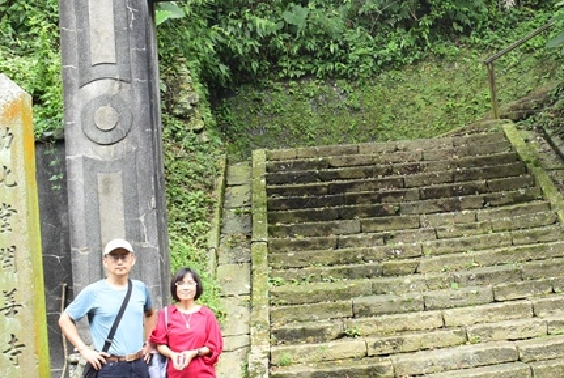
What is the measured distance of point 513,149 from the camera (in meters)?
11.9

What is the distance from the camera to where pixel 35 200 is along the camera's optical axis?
747 centimetres

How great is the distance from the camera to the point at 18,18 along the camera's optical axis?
12486mm

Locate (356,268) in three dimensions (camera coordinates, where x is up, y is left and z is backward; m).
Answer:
(-0.72, -0.68, -9.64)

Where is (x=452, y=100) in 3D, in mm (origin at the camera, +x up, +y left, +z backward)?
(1327, -2551, -15686)

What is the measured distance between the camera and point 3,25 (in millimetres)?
12394

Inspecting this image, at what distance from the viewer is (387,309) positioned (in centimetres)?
901

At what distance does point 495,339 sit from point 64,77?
156 inches

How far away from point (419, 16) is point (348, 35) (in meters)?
1.28

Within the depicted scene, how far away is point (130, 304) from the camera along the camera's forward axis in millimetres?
6307

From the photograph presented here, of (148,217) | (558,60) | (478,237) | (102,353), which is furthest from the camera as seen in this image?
(558,60)

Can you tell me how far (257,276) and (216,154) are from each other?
2885mm

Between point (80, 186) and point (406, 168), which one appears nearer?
point (80, 186)

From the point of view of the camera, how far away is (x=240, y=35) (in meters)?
15.3

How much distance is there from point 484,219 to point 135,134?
12.6ft

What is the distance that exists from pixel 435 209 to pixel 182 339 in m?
4.99

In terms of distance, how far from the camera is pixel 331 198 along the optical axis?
11113 mm

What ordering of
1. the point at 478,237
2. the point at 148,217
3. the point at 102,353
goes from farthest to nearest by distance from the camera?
1. the point at 478,237
2. the point at 148,217
3. the point at 102,353

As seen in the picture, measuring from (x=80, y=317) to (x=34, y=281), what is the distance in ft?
3.78

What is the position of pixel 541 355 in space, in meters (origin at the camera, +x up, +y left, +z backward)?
(-1.28, -1.99, -8.12)

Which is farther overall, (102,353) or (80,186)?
(80,186)

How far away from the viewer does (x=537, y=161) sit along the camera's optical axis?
11.3 m
